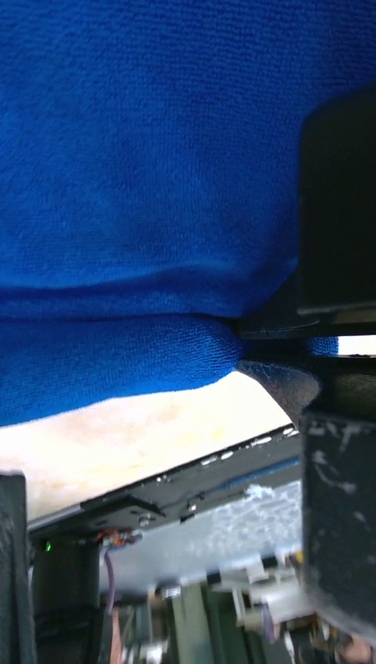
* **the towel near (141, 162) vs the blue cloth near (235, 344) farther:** The blue cloth
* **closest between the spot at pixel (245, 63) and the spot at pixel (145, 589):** The spot at pixel (245, 63)
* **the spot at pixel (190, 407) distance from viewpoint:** 22.0cm
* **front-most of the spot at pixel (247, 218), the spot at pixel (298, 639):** The spot at pixel (247, 218)
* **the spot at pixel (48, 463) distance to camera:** 24.0cm
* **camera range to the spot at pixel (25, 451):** 21.9cm
